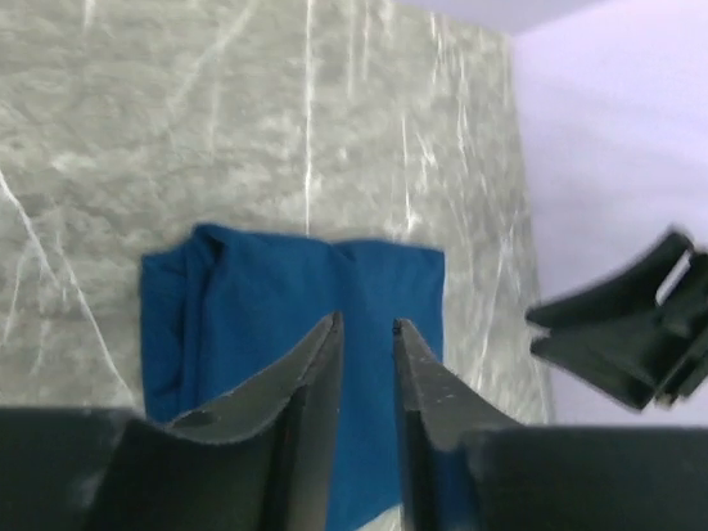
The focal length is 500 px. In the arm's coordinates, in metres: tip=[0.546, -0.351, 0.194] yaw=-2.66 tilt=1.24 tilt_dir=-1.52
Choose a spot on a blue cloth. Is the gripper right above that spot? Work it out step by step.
Blue cloth: at (230, 297)
Spot straight below the gripper: (118, 330)
Error right in the picture ≈ 0.049 m
Error up in the picture ≈ 0.020 m
Picture right, in the arm's axes = (cos(yaw), sin(yaw)) = (cos(-2.66), sin(-2.66)) = (-0.886, -0.463)
Picture up, in the arm's axes = (-sin(yaw), cos(yaw)) = (0.463, -0.886)
Move = error right · picture right + error up · picture up = 0.049 · (-0.886, -0.463) + 0.020 · (0.463, -0.886) = (-0.034, -0.040) m
New position = tip + move = (0.546, -0.351) + (-0.034, -0.040) = (0.512, -0.391) m
Distance to move = √((-0.034)² + (-0.040)²) = 0.052 m
Lined up (within 0.02 m)? 0.052 ≥ 0.02, so no
